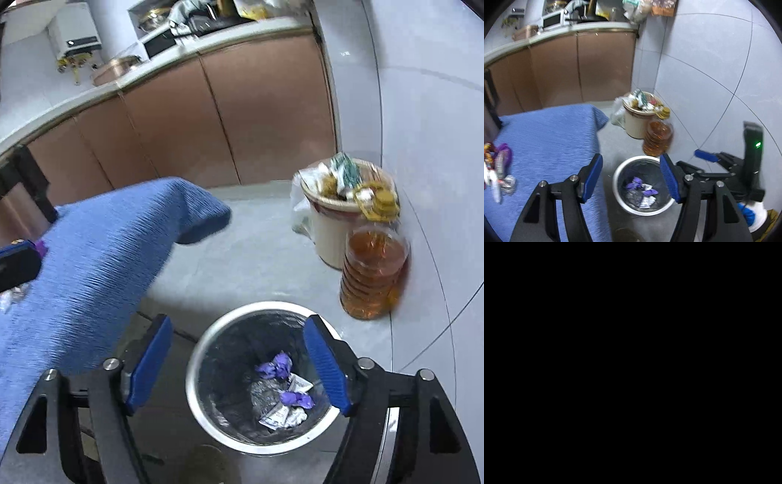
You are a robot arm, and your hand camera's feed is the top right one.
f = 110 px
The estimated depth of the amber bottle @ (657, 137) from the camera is 0.640 m.
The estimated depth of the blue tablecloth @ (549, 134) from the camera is 0.247 m.
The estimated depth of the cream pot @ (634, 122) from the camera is 0.754 m.
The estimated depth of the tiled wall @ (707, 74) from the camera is 0.363 m.
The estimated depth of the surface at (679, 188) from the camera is 0.066 m.
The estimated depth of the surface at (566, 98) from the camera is 0.928 m.
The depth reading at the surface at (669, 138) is 0.658 m.
